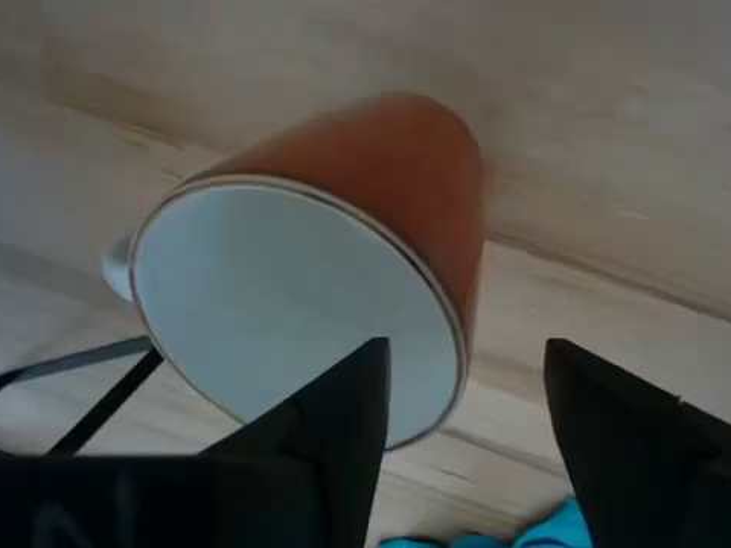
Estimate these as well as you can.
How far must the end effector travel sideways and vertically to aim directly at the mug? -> Left: 4.1 cm, up: 2.1 cm
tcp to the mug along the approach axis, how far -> 1.5 cm
